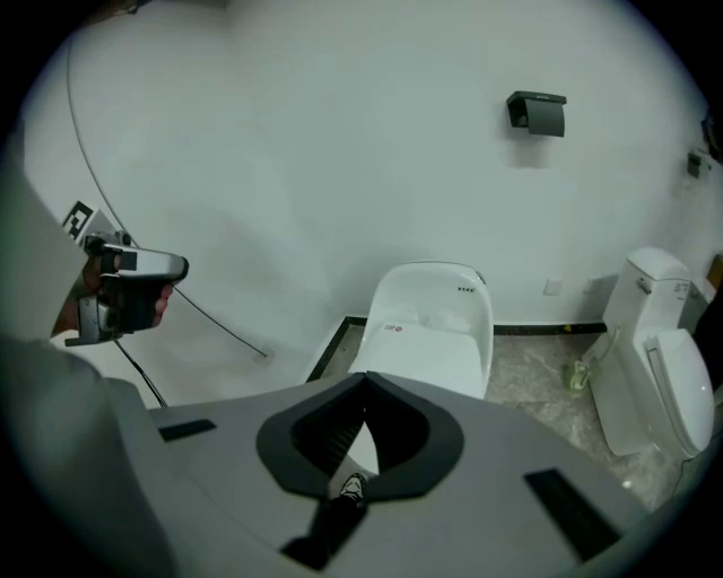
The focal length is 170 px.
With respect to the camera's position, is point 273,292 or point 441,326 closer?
point 441,326

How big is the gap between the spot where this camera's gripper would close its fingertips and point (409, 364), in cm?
39.5

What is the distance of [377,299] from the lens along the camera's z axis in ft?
1.993

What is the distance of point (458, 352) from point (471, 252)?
1.525 feet

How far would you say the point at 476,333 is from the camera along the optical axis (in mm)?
446

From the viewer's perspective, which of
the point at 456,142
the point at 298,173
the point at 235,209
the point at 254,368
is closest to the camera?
the point at 456,142

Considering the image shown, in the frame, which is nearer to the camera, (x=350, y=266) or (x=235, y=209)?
(x=235, y=209)

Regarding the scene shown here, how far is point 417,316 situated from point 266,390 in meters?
0.776

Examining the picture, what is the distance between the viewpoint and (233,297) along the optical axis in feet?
1.943

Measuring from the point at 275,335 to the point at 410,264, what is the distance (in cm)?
70.5

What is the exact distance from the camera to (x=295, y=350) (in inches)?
34.64

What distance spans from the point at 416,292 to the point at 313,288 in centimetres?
68.1

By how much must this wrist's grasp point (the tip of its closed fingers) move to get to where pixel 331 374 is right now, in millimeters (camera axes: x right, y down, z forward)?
(-215, 479, 911)

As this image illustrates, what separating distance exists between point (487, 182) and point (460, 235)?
0.773 ft

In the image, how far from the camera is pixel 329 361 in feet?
3.608

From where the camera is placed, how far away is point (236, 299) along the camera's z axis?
0.605 meters

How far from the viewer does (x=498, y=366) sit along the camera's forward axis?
0.718 m

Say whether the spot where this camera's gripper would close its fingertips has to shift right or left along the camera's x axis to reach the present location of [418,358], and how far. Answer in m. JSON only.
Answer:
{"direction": "right", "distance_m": 0.153}

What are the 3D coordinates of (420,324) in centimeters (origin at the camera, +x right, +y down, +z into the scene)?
(18.3, 11.3, 55.6)

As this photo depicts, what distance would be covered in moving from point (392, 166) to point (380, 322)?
60.6 cm

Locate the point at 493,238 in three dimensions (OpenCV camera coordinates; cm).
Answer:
(52.2, -21.6, 59.7)

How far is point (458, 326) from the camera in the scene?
485 mm

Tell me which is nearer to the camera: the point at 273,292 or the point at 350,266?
the point at 273,292

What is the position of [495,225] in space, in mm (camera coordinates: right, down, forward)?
(512, -262, 562)

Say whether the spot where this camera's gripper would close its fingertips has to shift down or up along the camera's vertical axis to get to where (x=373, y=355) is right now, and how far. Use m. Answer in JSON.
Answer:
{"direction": "down", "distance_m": 0.147}

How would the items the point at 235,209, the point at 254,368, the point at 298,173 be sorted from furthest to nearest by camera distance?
the point at 298,173 > the point at 254,368 > the point at 235,209

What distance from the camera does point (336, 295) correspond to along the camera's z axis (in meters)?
1.175
